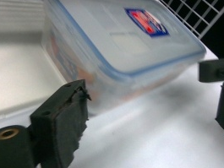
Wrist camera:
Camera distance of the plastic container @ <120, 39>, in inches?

6.8 inches from the camera.

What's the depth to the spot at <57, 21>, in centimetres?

It's about 17.0 centimetres away.

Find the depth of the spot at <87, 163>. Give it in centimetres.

Around 17.0 centimetres.

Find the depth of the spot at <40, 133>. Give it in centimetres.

Maybe 7.0 centimetres.

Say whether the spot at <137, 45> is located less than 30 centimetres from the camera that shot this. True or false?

True.

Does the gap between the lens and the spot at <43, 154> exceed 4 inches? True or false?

False.

